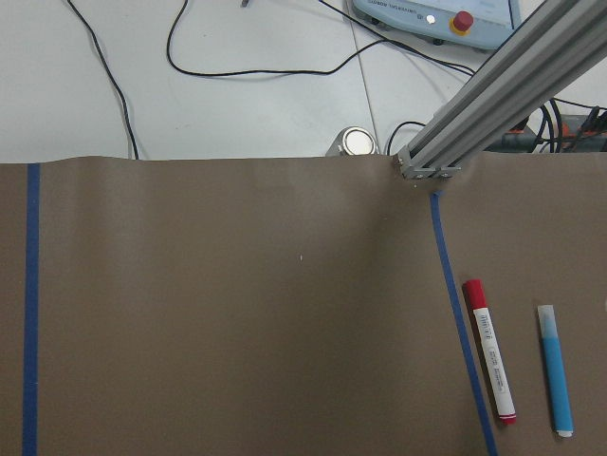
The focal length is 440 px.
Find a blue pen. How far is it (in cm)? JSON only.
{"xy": [557, 384], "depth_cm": 45.8}
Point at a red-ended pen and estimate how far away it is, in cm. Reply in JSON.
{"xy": [472, 287], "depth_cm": 47.0}
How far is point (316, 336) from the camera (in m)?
0.42
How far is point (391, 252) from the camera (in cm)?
46.6
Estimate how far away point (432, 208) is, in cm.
49.5
